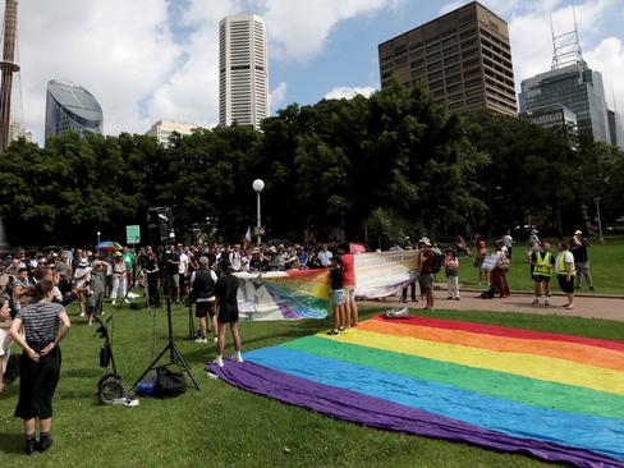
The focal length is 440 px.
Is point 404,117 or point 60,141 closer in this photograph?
point 404,117

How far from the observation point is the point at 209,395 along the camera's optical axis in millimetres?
6444

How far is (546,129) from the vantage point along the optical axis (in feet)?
191

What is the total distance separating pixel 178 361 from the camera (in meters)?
7.92

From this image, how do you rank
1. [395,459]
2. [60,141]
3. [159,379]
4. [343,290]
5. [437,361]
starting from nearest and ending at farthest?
[395,459]
[159,379]
[437,361]
[343,290]
[60,141]

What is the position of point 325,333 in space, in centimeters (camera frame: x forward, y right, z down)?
(1047, 29, 235)

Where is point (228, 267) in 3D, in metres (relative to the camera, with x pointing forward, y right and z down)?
(8.38, -1.63, 0.66)

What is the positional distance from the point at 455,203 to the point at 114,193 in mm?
31517

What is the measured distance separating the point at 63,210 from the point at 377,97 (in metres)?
30.2

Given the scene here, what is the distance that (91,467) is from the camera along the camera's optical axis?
442 centimetres

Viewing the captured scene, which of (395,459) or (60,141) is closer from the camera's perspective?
(395,459)

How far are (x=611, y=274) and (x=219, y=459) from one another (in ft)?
71.3

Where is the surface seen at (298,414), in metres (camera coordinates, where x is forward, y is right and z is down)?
(5.78, -0.19, 2.38)

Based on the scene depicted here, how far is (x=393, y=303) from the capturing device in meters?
15.1

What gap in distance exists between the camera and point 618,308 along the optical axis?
12.8 m

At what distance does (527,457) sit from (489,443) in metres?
0.36

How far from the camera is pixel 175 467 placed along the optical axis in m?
4.43

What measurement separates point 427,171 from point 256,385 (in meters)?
25.0

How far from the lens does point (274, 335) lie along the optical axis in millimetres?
10584

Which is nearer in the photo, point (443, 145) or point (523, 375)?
point (523, 375)

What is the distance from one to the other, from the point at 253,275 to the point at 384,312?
4193 millimetres

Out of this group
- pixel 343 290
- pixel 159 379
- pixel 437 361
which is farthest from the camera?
pixel 343 290

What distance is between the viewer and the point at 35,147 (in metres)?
42.7
